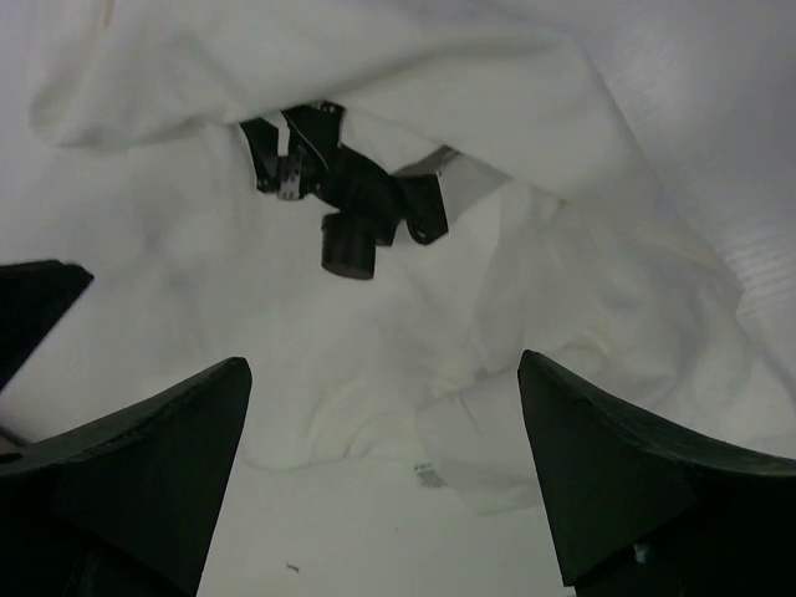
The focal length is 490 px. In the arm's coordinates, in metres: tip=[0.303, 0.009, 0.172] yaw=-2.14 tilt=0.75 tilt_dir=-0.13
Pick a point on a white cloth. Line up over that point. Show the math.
White cloth: at (570, 266)
Where the gripper would land: (486, 285)
Gap right in the picture ≈ 0.045 m
Gap up in the picture ≈ 0.013 m
Picture right, in the arm's axes = (cos(yaw), sin(yaw)) = (cos(-2.14), sin(-2.14)) = (-0.539, -0.842)
Picture up, in the arm's axes = (-sin(yaw), cos(yaw)) = (0.842, -0.539)
Move = gap right · picture right + gap up · picture up = 0.045 · (-0.539, -0.842) + 0.013 · (0.842, -0.539) = (-0.013, -0.045) m
Goal = tip + move = (0.303, 0.009) + (-0.013, -0.045) = (0.290, -0.036) m
Distance to move = √((-0.013)² + (-0.045)²) = 0.047 m
Already lined up (within 0.02 m)? 0.047 ≥ 0.02, so no
